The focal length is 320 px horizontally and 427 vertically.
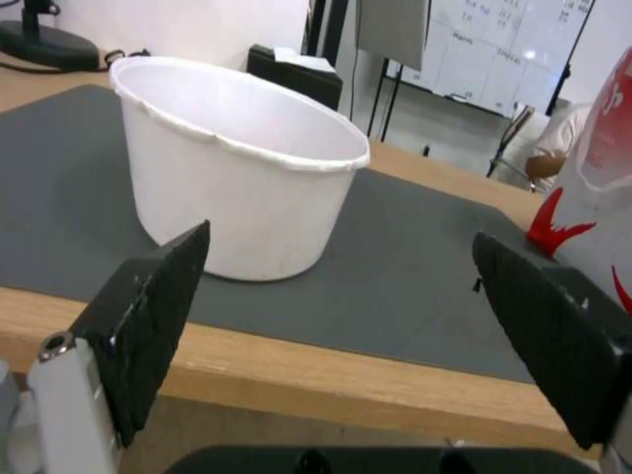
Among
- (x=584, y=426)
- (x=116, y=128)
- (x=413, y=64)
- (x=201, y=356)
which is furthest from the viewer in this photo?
(x=413, y=64)

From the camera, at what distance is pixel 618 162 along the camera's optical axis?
0.405m

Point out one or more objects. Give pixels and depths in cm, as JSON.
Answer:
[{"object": "bowl", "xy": [237, 178], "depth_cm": 21.3}]

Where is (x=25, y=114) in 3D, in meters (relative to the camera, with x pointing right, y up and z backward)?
(-0.338, 0.106, -0.362)

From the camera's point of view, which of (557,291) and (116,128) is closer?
(557,291)

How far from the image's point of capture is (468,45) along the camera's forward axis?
2.559 metres

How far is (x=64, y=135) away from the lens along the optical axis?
0.355 metres

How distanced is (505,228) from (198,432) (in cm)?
98.4

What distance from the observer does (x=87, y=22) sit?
0.672m

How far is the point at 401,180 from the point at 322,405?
46.1cm

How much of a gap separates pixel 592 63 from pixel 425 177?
121.94 inches

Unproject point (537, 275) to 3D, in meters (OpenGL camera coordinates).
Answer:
(0.062, -0.008, -0.089)

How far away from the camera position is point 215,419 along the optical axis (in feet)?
3.495

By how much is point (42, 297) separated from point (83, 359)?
0.188 metres

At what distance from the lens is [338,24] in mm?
858

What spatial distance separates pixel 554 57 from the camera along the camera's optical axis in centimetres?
264.0

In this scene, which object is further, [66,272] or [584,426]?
[66,272]

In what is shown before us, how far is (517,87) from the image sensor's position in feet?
8.875
